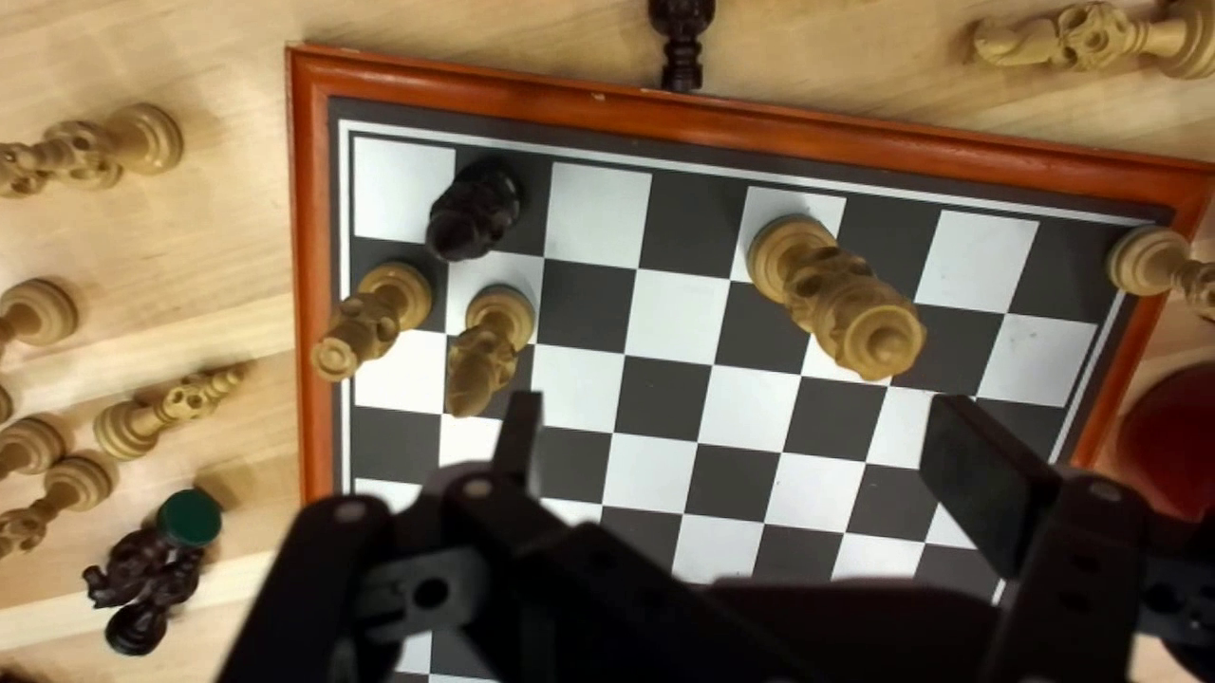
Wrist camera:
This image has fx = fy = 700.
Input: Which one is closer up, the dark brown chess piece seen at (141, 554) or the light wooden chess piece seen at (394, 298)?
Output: light wooden chess piece
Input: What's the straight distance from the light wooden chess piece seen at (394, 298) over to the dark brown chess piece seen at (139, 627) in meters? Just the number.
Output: 0.249
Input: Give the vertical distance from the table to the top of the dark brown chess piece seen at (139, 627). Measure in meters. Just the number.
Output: 0.026
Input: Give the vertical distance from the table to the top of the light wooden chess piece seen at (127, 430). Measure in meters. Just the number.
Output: 0.026
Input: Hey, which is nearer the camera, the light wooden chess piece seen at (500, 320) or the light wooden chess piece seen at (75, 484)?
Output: light wooden chess piece seen at (500, 320)
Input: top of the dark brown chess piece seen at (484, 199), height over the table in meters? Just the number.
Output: 0.103
